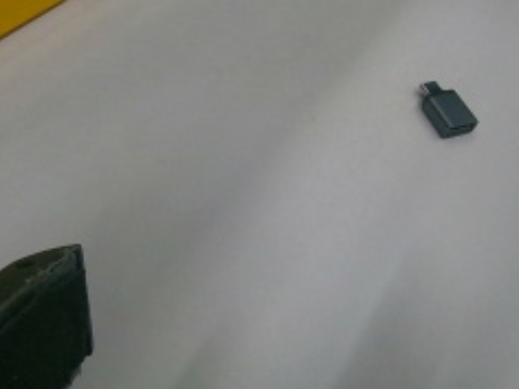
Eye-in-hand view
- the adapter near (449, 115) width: 1.6 cm
